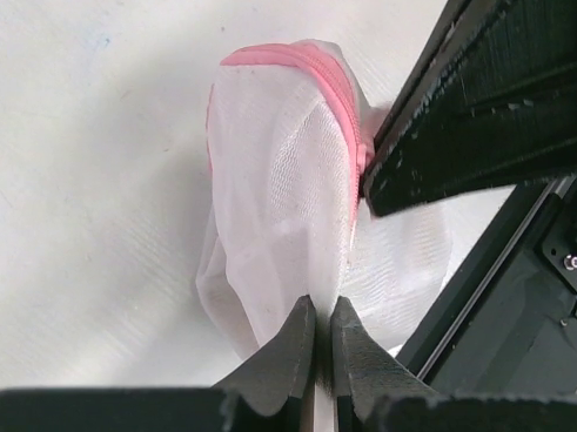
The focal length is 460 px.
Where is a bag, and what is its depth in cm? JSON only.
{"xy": [292, 120], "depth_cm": 14.2}
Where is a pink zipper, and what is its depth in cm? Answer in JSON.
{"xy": [304, 55], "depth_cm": 14.5}
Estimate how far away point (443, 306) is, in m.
0.38
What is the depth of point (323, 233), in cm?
13.6
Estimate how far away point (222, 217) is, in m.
0.18
